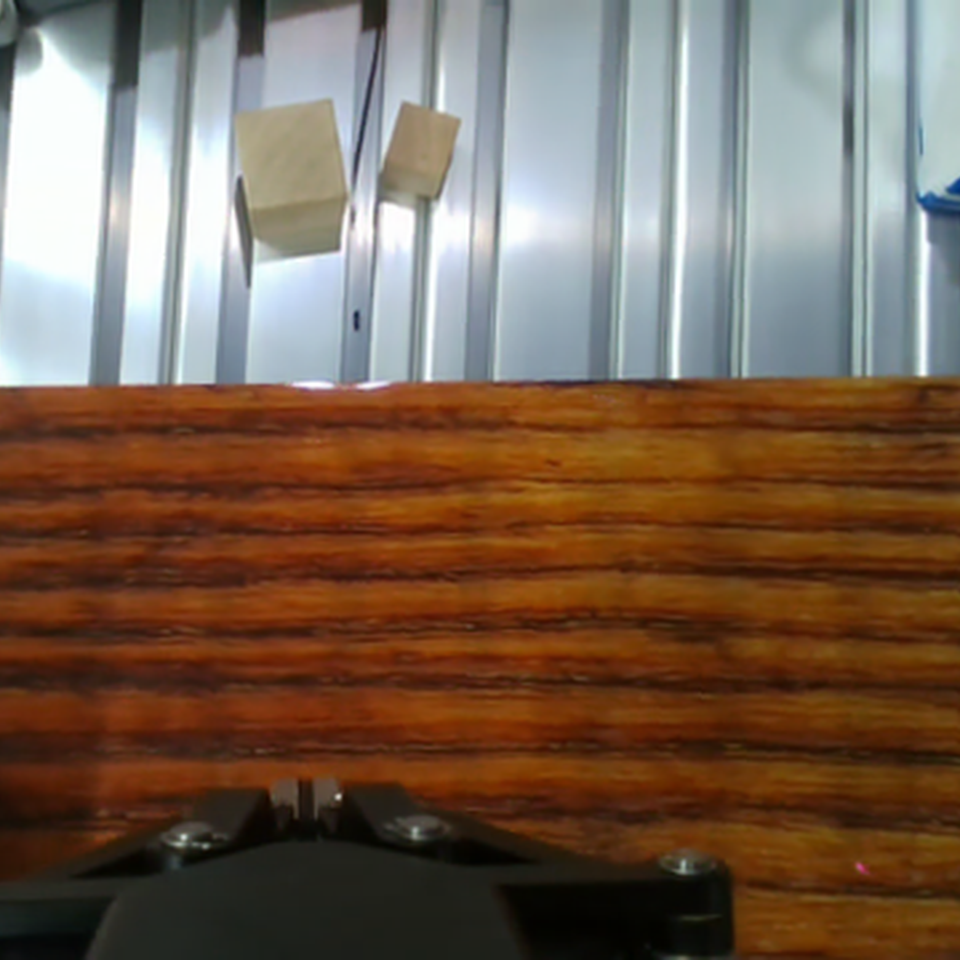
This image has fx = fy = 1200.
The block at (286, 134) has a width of 3.1 centimeters.
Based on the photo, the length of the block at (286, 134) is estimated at 4.6 centimeters.
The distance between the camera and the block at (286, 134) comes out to 36.3 centimeters.
